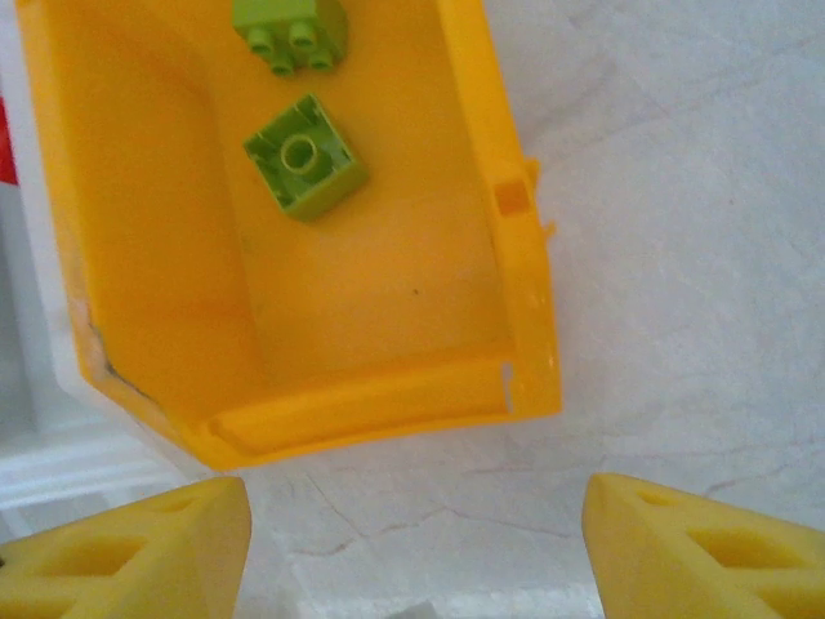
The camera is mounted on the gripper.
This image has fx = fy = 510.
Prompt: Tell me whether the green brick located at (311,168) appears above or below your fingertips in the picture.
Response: Above

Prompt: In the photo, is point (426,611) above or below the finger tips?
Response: Below

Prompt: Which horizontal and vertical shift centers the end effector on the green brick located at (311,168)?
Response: Left by 1.4in; up by 1.5in

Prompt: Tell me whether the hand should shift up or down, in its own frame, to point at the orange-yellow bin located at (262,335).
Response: Down

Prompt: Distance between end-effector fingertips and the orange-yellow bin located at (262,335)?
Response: About 5.0in

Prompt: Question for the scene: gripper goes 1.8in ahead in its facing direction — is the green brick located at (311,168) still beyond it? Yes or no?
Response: Yes

